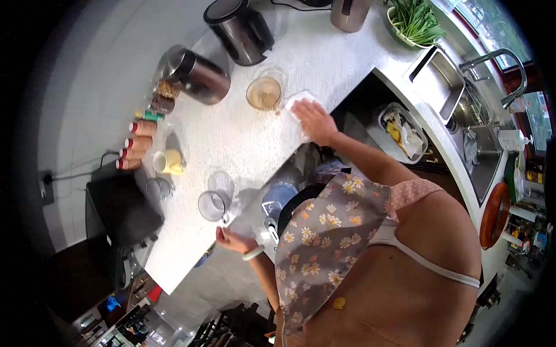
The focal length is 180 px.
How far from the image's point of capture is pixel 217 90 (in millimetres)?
533

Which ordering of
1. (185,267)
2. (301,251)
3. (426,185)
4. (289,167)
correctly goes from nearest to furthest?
(426,185) → (301,251) → (185,267) → (289,167)

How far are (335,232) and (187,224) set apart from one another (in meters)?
0.644

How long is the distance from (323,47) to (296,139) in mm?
364

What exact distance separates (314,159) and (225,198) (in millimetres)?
819

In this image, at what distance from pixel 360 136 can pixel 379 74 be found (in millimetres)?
778

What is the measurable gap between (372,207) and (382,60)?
60.0 cm

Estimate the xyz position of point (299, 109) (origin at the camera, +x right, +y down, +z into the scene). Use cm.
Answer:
(4.1, -22.0, 53.3)

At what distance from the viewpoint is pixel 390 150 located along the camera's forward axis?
644 mm

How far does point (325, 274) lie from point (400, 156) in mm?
629

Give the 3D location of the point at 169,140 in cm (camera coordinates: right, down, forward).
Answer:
(-49.1, -15.8, 61.4)

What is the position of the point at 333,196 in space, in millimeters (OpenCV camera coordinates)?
(65, 25, 241)

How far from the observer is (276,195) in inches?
43.07

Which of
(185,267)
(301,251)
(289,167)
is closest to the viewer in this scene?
(301,251)

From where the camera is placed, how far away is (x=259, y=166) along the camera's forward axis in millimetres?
581

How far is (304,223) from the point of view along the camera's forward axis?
0.278 m

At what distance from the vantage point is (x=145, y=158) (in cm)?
63.5

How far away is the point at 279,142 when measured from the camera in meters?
0.566

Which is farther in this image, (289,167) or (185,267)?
(289,167)

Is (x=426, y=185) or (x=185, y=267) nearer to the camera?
(x=426, y=185)

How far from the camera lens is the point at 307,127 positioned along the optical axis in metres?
0.523

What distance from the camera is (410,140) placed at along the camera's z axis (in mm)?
615
